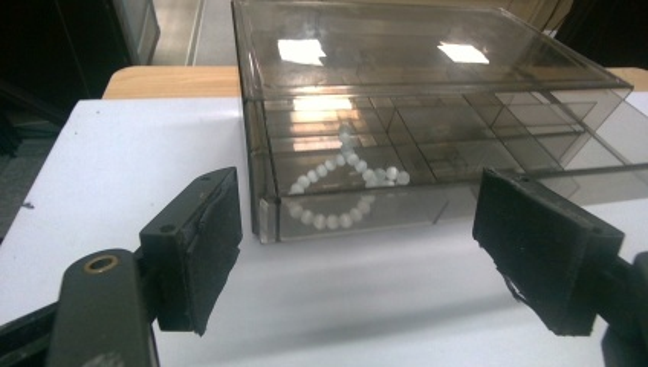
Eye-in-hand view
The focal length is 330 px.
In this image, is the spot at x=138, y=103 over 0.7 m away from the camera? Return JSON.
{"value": false}
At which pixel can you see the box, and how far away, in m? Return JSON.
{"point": [428, 69], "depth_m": 0.190}
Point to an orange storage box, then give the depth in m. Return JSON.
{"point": null, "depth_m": null}
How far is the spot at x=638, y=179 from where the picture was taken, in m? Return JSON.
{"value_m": 0.161}
